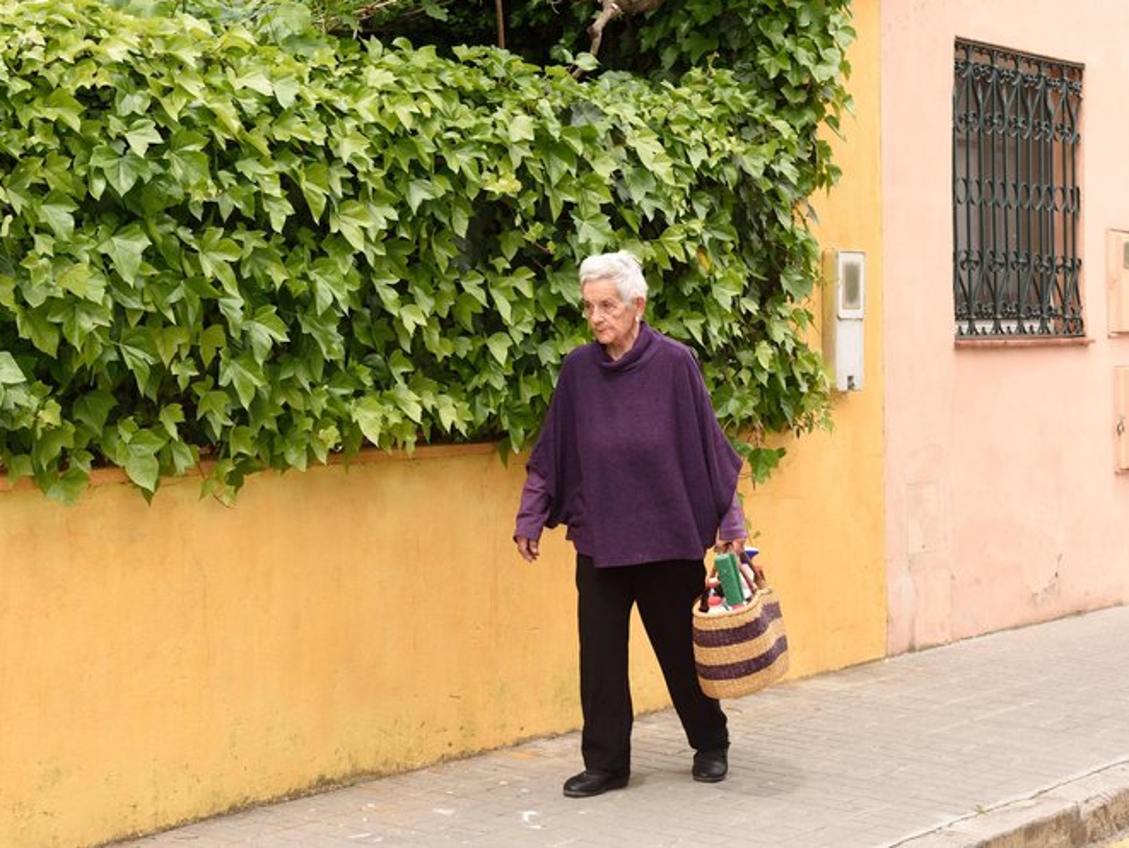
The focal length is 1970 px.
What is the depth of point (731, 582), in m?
6.449
